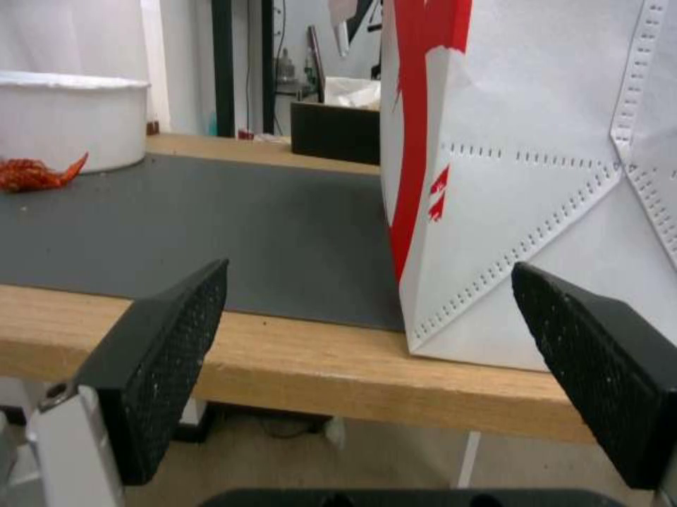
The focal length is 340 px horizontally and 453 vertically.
**Q: distance between point (564, 120) and point (72, 297)? In meters, please. No need to be exact.**
approx 0.30 meters

**What depth does the camera see point (175, 196) at? In meters, please. No need to be exact.**
Looks like 0.42 meters.

**How far off is point (22, 138) from whoever took this picture? In meters, please. No need to be exact.**
The depth is 0.43 meters.

**What's the range from the camera to point (522, 453)? In meters, please. No need to be exact.**
Roughly 1.09 meters.

